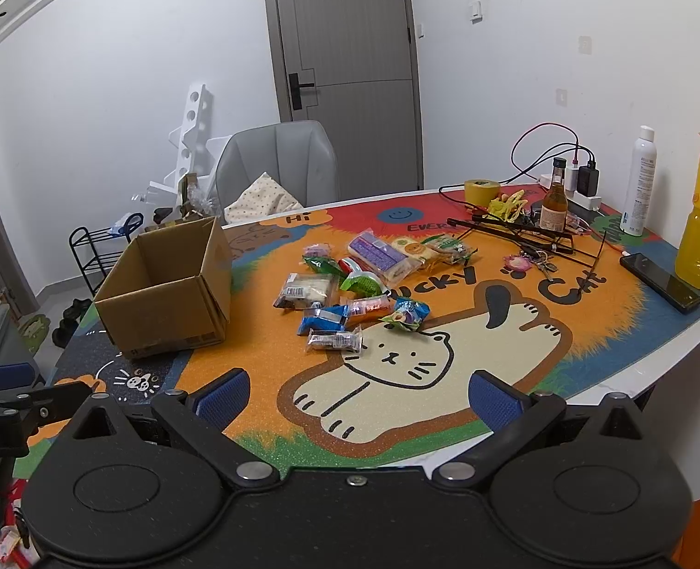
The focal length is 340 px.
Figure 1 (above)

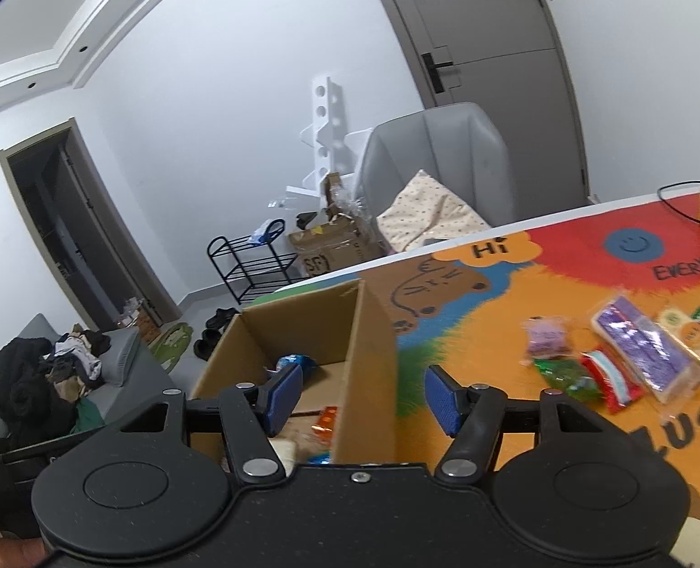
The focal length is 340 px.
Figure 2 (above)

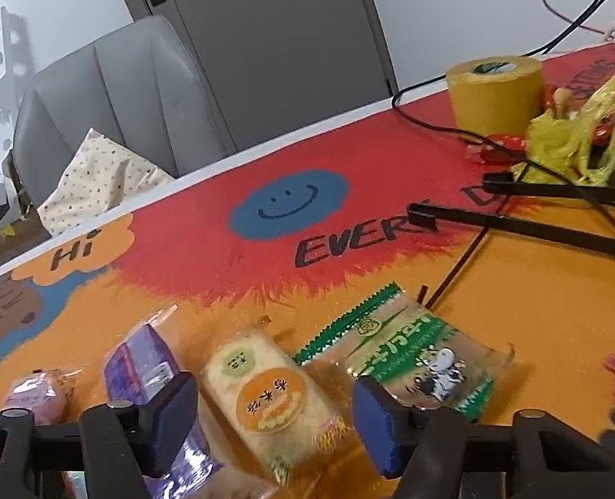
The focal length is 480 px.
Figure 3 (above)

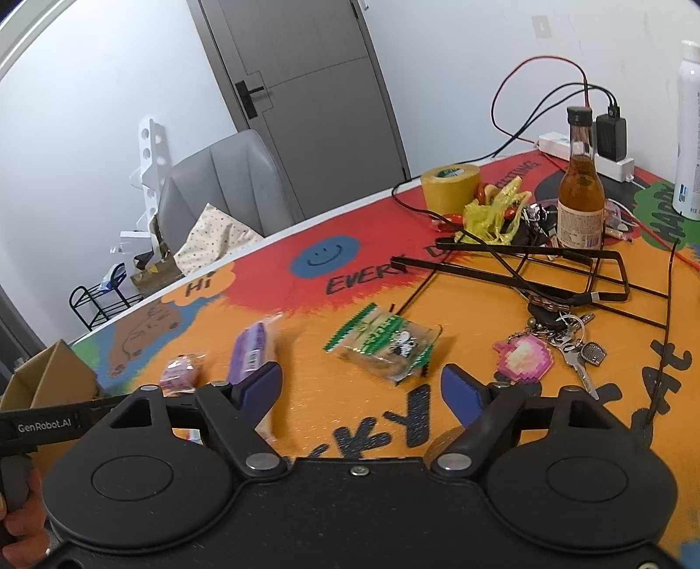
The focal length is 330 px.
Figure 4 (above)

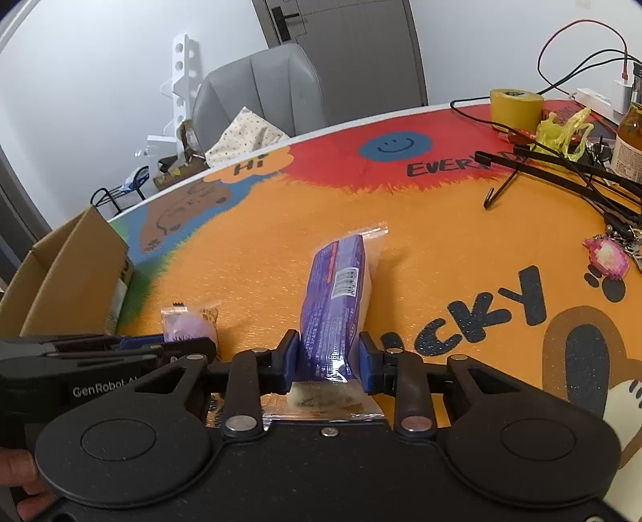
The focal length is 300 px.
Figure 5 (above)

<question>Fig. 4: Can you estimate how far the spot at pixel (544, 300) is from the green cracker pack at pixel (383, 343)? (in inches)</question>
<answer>The distance is about 5.4 inches.</answer>
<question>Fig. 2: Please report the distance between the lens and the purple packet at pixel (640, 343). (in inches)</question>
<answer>8.2 inches or so.</answer>
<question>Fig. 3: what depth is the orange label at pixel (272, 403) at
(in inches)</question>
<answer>It's 7.5 inches away.</answer>
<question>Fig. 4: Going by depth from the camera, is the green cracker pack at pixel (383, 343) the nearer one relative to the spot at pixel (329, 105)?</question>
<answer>yes</answer>
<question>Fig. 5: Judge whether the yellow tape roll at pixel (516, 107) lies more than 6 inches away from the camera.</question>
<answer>yes</answer>
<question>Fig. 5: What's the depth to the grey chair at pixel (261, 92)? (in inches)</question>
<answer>Maybe 35.4 inches.</answer>
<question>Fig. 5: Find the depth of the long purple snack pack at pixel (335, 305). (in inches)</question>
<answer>Roughly 5.6 inches.</answer>
